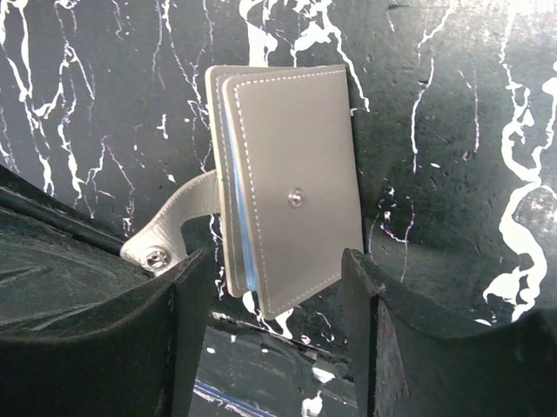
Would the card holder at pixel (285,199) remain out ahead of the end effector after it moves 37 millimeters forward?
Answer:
No.
